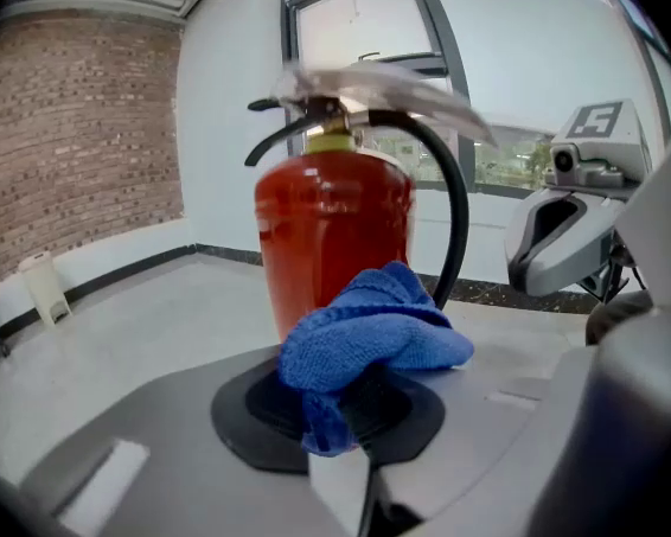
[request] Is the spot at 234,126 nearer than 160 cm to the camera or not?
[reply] Yes.
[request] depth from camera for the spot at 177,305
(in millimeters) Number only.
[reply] 637
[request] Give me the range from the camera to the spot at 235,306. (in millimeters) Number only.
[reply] 655
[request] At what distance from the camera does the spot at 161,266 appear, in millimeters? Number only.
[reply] 1104
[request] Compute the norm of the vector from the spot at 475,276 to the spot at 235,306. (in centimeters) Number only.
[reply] 92.6
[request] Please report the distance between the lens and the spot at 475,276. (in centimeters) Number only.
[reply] 57.4
